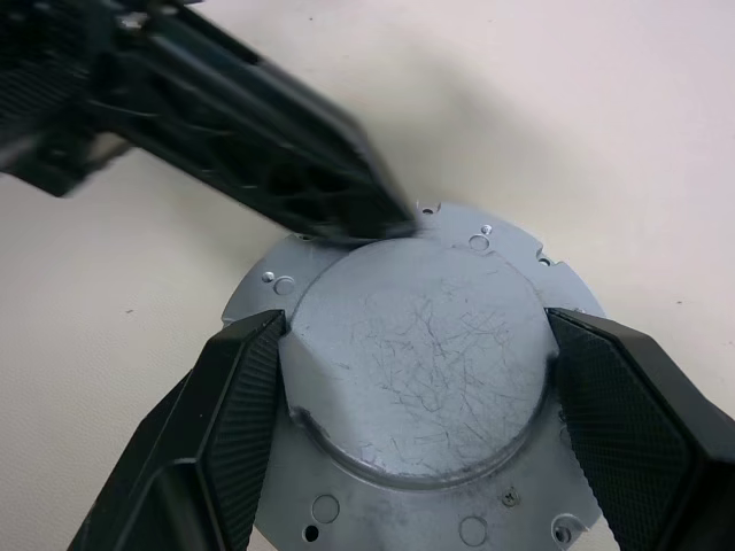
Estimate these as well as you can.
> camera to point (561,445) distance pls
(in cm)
8.5
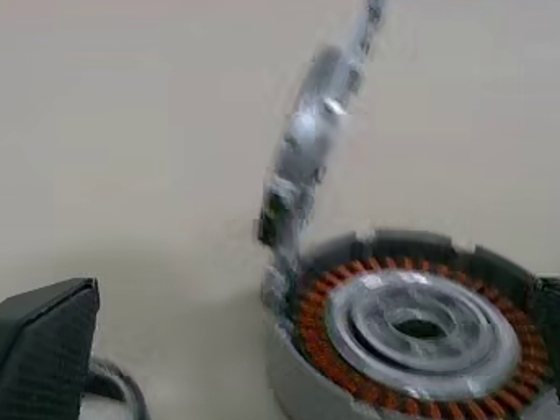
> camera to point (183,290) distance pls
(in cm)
22.8
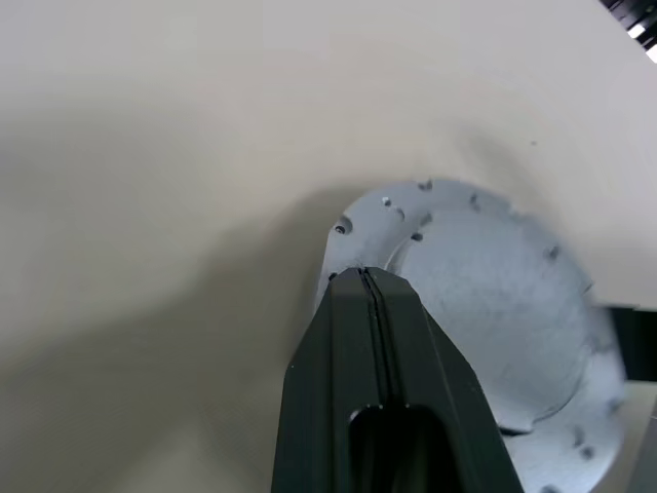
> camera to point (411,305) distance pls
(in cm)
7.1
